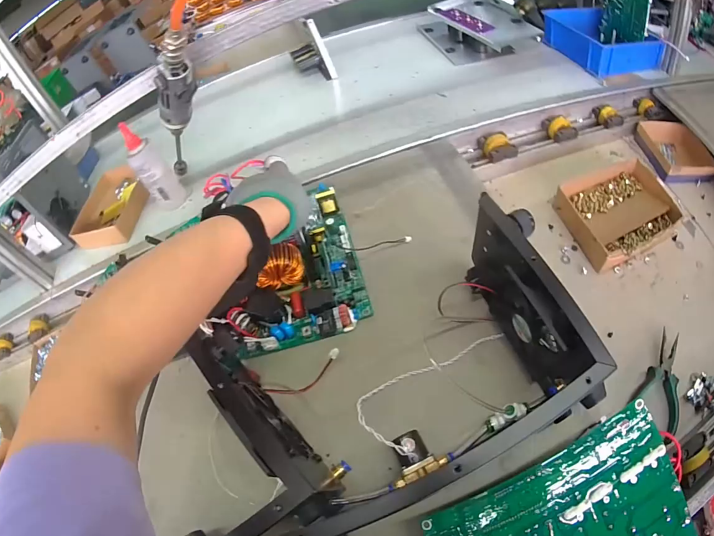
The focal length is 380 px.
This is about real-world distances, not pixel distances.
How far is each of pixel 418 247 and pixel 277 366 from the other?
0.716 feet

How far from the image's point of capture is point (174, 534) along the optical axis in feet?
1.037

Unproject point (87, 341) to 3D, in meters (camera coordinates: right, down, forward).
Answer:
(-0.140, 0.038, 0.160)

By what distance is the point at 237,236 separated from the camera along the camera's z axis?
0.274m

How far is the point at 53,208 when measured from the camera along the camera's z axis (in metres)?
0.544

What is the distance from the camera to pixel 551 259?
518 mm

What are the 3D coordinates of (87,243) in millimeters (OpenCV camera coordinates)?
(-490, -49, 568)

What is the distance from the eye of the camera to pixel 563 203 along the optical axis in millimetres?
521

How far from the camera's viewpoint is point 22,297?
0.555m

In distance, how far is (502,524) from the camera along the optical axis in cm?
23.8

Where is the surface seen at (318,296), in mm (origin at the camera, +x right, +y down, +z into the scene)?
(-44, 32, 430)

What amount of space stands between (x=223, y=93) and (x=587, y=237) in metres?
0.795

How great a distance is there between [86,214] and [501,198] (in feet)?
2.468

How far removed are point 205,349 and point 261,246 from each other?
0.101 meters

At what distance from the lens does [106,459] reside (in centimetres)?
12.8

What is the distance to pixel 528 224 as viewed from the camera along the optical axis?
31.9cm
